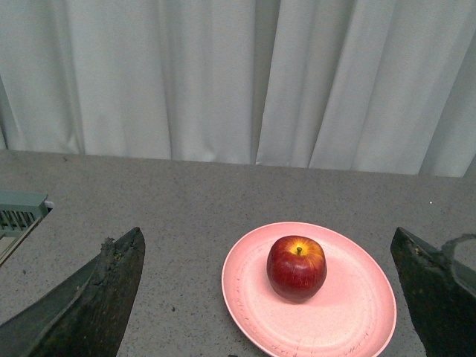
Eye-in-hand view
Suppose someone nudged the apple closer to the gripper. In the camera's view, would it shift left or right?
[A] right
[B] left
[B] left
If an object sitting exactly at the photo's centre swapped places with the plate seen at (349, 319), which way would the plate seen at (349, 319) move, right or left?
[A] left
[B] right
[A] left
